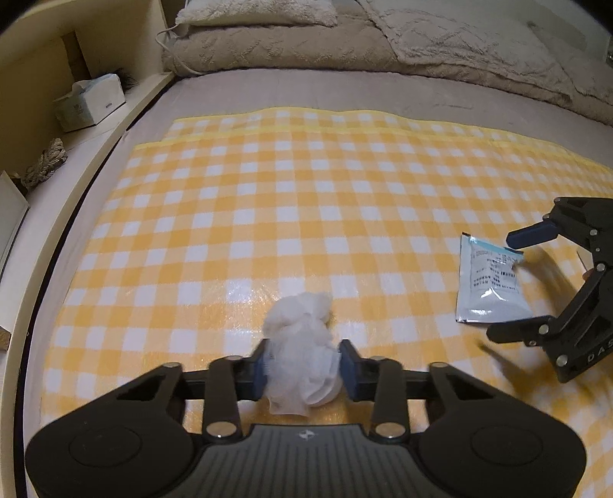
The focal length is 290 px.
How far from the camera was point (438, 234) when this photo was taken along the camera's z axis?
10.04 inches

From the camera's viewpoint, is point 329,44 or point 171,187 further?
point 329,44

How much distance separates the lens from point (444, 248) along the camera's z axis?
246mm

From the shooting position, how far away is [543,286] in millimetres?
220

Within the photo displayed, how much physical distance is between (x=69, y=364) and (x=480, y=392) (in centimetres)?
26.3

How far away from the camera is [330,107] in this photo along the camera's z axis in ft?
1.29

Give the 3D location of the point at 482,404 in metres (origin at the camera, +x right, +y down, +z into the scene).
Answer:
(0.049, 0.035, 0.063)

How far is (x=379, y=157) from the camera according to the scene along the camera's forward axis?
319mm

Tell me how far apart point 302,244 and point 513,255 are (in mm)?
203

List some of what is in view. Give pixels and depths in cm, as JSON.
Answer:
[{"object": "yellow checked blanket", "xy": [306, 199], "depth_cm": 27.0}, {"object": "white cloth wad", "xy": [302, 356], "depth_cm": 13.1}]

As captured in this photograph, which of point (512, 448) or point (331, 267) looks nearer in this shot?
point (512, 448)

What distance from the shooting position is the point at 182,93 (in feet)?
1.49

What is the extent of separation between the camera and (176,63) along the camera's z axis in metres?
0.47

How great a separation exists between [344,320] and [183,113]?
433 mm

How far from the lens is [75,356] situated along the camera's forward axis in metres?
0.17

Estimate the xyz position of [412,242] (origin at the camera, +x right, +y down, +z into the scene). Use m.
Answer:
(0.097, -0.034, 0.247)

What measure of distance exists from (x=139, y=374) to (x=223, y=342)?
6.7 cm

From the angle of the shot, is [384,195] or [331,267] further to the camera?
[384,195]
